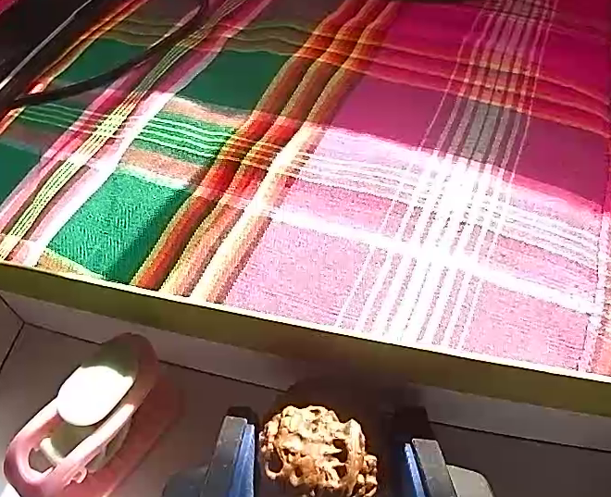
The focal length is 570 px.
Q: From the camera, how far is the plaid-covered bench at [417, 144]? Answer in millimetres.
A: 186 mm.
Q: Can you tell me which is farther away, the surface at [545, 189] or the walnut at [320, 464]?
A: The surface at [545, 189].
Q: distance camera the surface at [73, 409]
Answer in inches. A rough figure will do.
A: 5 in.
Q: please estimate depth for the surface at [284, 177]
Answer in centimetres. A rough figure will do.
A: 18 cm.
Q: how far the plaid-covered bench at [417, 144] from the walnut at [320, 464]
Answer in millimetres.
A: 118 mm.
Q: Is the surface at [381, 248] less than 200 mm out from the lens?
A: Yes.
